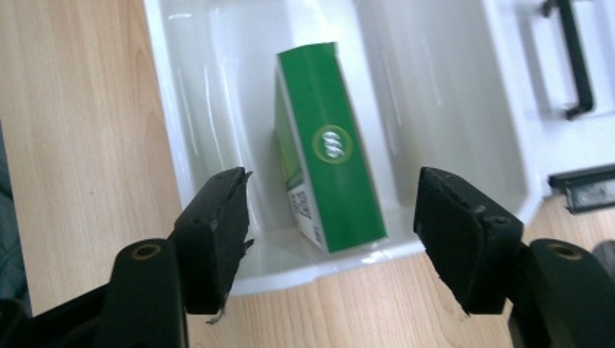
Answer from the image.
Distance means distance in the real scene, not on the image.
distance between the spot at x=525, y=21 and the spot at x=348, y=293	286 millimetres
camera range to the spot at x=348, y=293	277 millimetres
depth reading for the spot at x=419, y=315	279 millimetres
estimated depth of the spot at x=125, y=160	273 millimetres
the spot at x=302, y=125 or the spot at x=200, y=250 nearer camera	the spot at x=200, y=250
